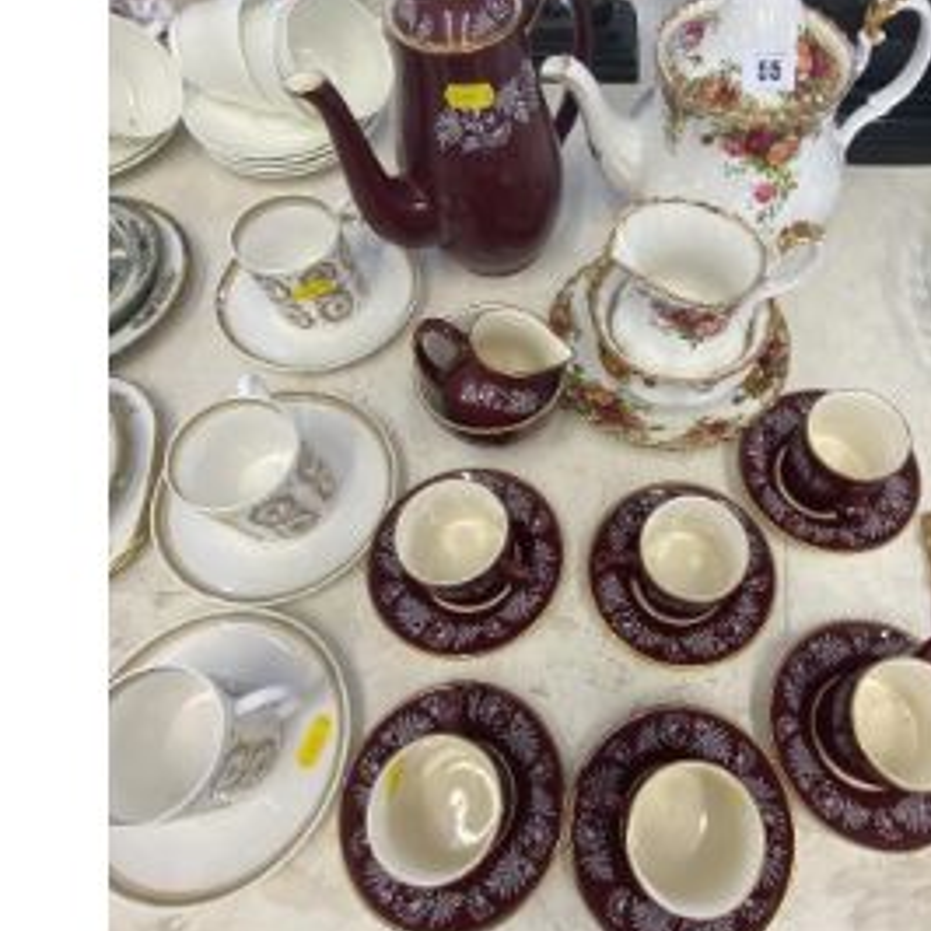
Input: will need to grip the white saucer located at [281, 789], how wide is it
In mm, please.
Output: About 156mm.
